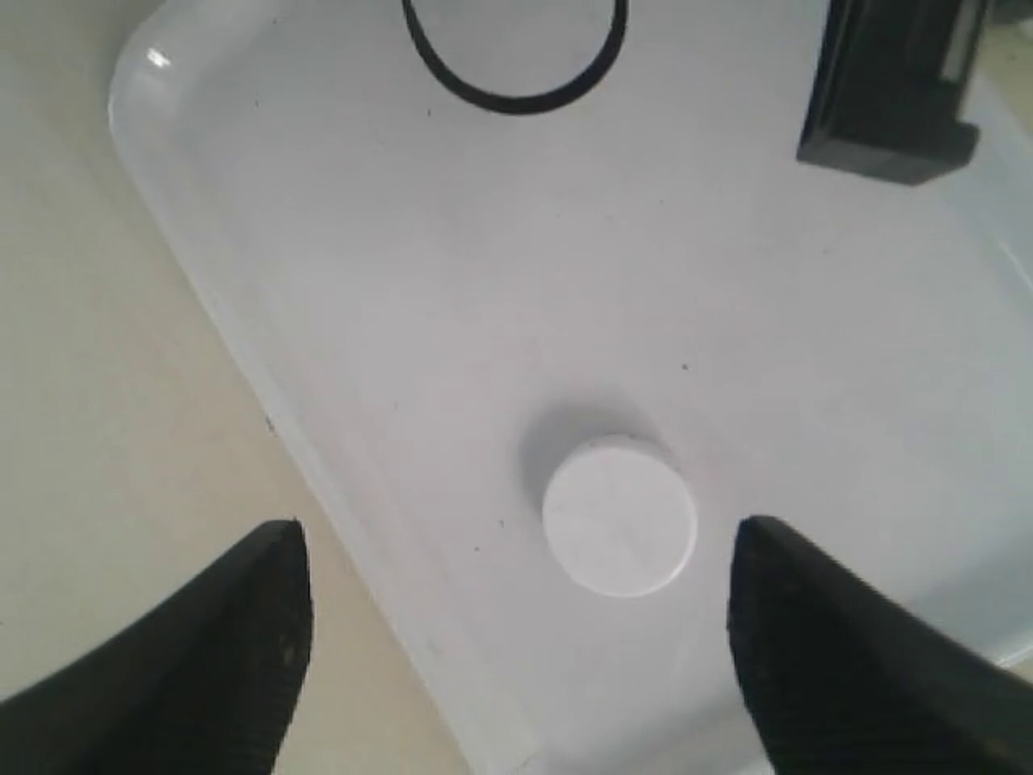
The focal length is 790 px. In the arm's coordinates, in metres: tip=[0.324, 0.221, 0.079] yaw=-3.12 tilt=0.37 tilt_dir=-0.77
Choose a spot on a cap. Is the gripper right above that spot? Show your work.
Cap: pixel (622, 515)
Spot straight below the gripper: (610, 448)
Offset right in the picture ≈ 0.005 m
Offset up in the picture ≈ -0.018 m
Picture right, in the arm's axes = (cos(yaw), sin(yaw)) = (cos(-3.12), sin(-3.12)) = (-1.000, -0.022)
Picture up, in the arm's axes = (-sin(yaw), cos(yaw)) = (0.022, -1.000)
Move = offset right × picture right + offset up × picture up = 0.005 × (-1.000, -0.022) + (-0.018) × (0.022, -1.000) = (-0.005, 0.018) m
Target = tip + move = (0.324, 0.221) + (-0.005, 0.018) = (0.319, 0.239) m
Length of the move = √((-0.005)² + 0.018²) = 0.019 m
Lined up (within 0.02 m)? 0.019 < 0.02, so yes
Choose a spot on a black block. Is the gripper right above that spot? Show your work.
Black block: pixel (888, 97)
Spot straight below the gripper: (610, 448)
Offset right in the picture ≈ 0.048 m
Offset up in the picture ≈ 0.070 m
Picture right, in the arm's axes = (cos(yaw), sin(yaw)) = (cos(-3.12), sin(-3.12)) = (-1.000, -0.022)
Picture up, in the arm's axes = (-sin(yaw), cos(yaw)) = (0.022, -1.000)
Move = offset right × picture right + offset up × picture up = 0.048 × (-1.000, -0.022) + 0.070 × (0.022, -1.000) = (-0.046, -0.071) m
Target = tip + move = (0.324, 0.221) + (-0.046, -0.071) = (0.278, 0.150) m
Length of the move = √((-0.046)² + (-0.071)²) = 0.085 m
Lined up (within 0.02 m)? 0.085 ≥ 0.02, so no
